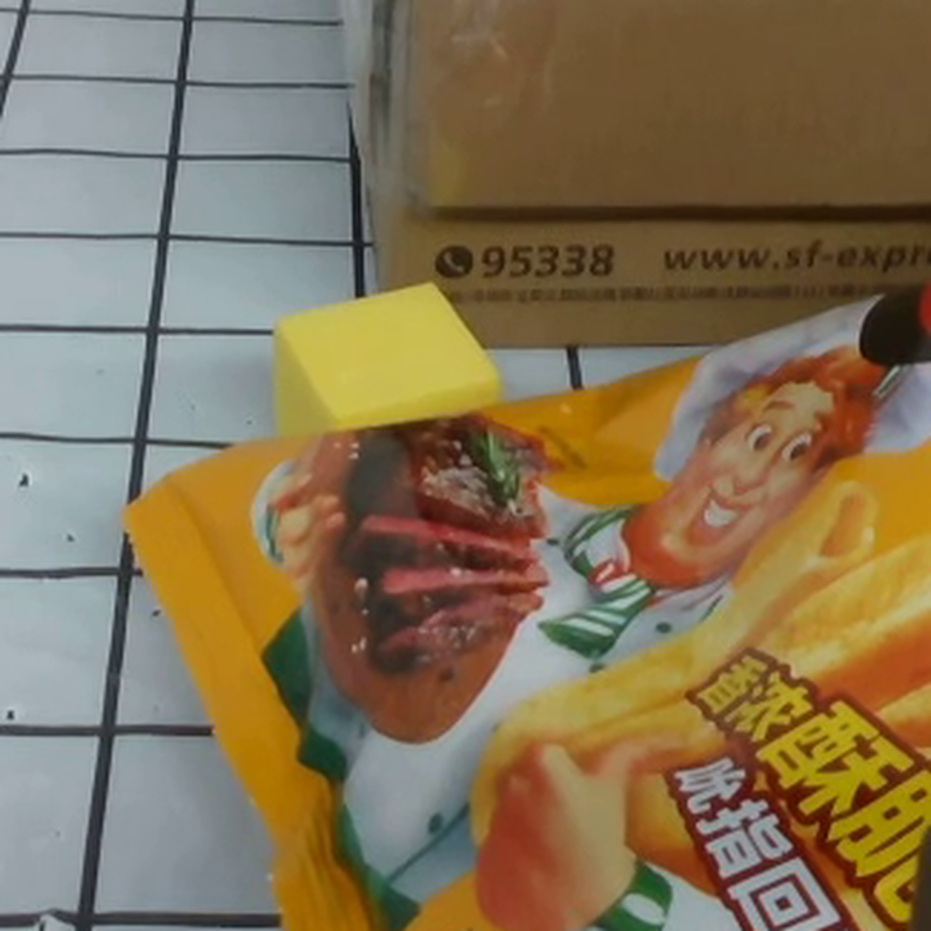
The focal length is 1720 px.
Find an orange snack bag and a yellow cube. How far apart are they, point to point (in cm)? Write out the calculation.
Orange snack bag: at (605, 688), depth ≈ 23.7 cm
Yellow cube: at (385, 359), depth ≈ 34.3 cm
Difference in the image plane ≈ 6.2 cm
Depth difference = 34.3 - 23.7 = 10.6 cm
Distance = √(difference in the image plane² + depth difference²) = √(6.2² + 10.6²) = 12.3 cm
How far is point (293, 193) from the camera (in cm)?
46.1
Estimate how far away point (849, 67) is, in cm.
35.4
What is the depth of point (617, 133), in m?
0.362
